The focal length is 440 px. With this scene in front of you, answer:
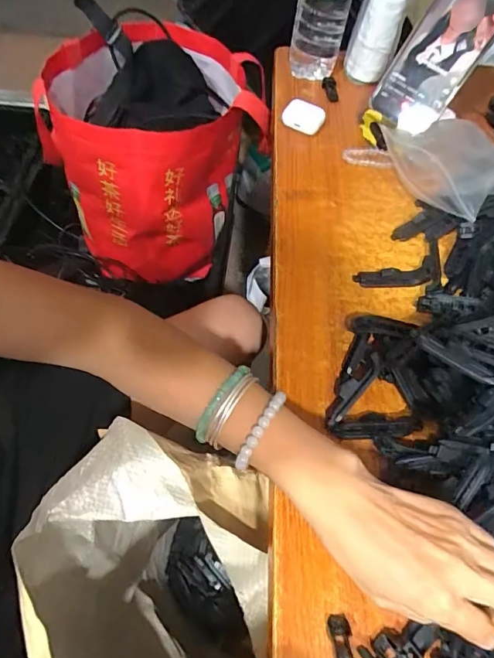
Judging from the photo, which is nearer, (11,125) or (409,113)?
(409,113)

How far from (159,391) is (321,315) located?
0.185 m

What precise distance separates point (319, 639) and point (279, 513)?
0.270ft

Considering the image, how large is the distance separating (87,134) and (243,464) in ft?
1.561

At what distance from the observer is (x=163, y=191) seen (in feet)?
2.047

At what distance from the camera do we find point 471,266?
17.26 inches

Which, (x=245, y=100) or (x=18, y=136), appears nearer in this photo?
(x=245, y=100)

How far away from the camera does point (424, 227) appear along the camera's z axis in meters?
0.483

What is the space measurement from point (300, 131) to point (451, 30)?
0.614 ft

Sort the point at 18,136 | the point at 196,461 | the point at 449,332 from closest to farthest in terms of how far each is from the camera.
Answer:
1. the point at 449,332
2. the point at 196,461
3. the point at 18,136

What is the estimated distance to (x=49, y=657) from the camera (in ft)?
1.008

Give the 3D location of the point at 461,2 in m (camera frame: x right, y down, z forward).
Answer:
(0.230, -0.350, 0.483)

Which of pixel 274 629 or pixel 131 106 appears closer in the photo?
pixel 274 629

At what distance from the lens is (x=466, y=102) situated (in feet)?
2.386

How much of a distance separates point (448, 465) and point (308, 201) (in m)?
0.307

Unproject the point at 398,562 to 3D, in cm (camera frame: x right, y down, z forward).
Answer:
(8.5, 13.1, 24.4)

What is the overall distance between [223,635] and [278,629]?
0.438 metres

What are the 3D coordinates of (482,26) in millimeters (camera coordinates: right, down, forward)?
(252, -325, 484)

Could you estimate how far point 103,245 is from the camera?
76.1cm

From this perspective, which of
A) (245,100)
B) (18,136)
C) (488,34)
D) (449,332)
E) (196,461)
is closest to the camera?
(449,332)

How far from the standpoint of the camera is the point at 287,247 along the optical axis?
464mm

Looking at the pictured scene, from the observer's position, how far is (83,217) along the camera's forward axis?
738 mm

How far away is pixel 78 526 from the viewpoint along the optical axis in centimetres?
42.2
